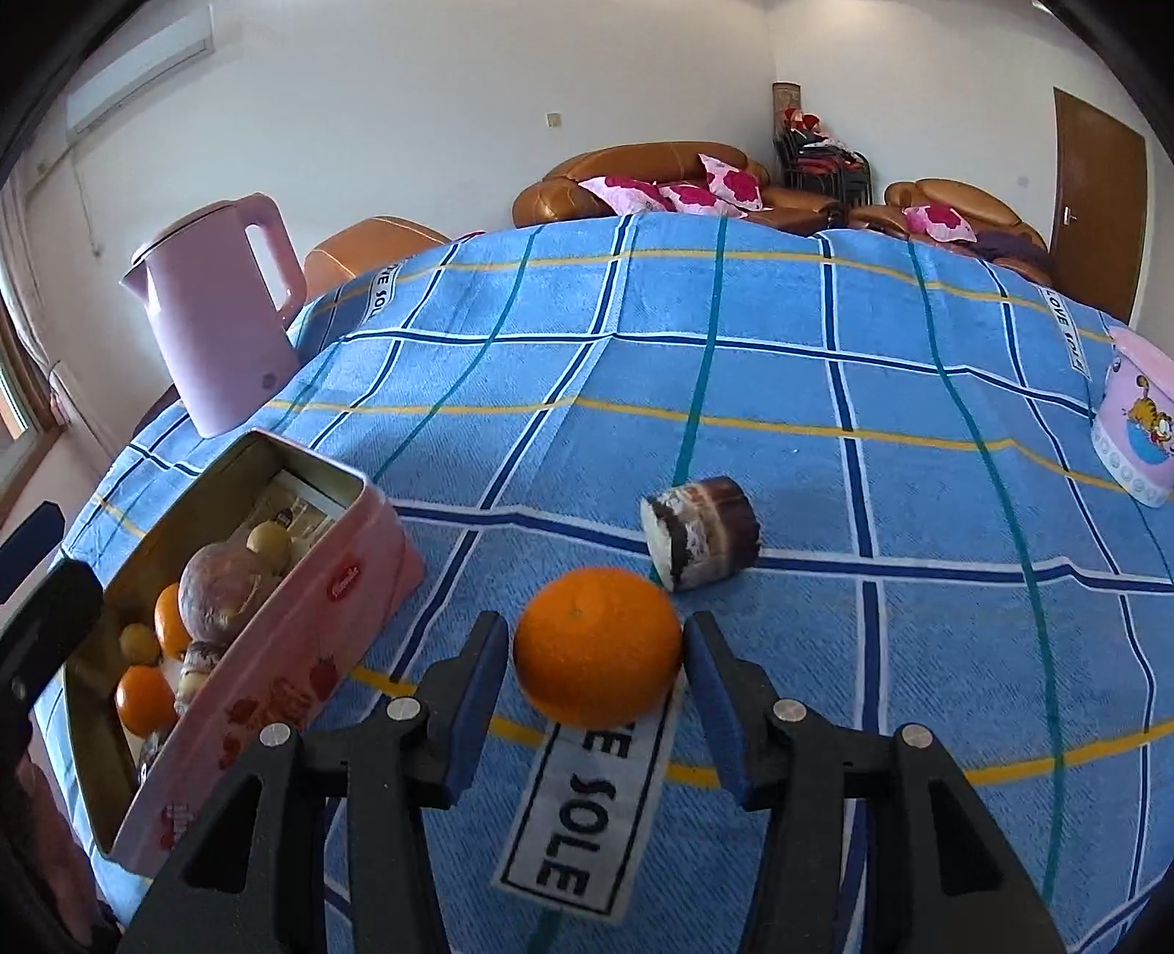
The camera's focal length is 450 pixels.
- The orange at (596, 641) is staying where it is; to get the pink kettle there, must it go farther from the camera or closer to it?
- closer
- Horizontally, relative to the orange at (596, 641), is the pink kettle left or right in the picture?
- left
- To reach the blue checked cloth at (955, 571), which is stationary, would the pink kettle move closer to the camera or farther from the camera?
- closer
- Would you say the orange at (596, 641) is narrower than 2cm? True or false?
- false
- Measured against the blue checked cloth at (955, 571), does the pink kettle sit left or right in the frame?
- left
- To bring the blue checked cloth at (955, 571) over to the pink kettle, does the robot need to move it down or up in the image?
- up
